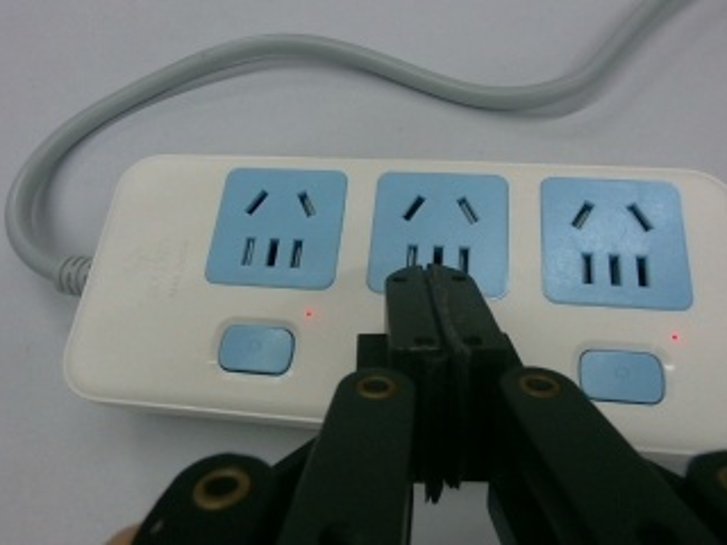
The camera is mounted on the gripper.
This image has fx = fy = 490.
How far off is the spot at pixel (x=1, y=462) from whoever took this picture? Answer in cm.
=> About 14.7 cm.
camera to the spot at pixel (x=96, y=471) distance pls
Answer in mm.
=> About 143 mm.
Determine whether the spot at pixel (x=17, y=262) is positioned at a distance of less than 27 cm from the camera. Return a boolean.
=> True
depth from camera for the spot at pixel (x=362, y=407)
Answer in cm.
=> About 6.7 cm.
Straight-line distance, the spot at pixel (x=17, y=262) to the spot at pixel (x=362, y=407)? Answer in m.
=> About 0.160 m.
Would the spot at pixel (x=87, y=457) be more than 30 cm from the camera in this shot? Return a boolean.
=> False
